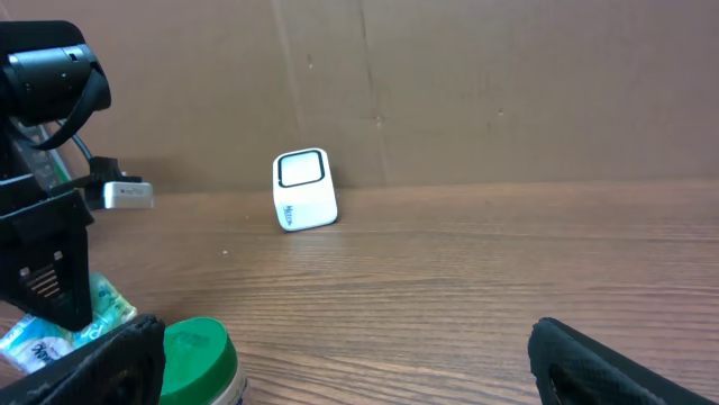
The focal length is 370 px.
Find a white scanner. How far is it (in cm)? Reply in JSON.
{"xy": [305, 190], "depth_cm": 53.6}
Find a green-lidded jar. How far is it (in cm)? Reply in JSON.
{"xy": [193, 359], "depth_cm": 23.7}
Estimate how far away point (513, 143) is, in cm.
56.1
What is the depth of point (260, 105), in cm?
66.3
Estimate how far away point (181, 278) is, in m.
0.484
